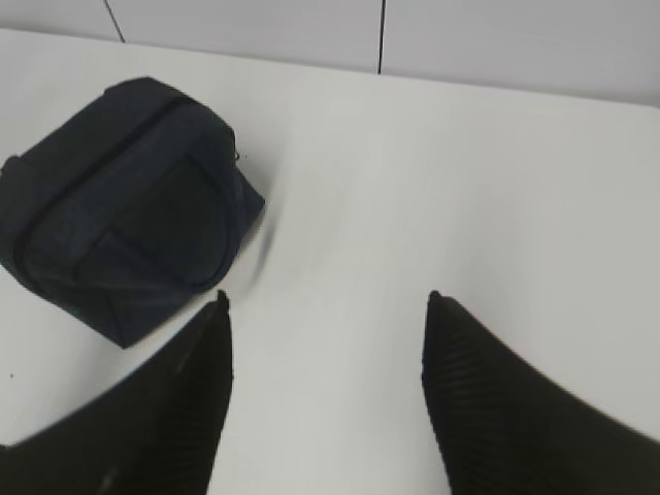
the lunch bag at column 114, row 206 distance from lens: 16.2 inches.
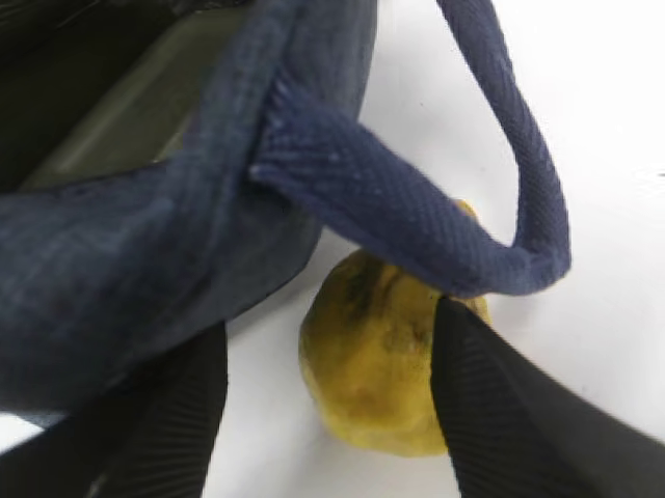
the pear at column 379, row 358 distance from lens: 6.0 inches.
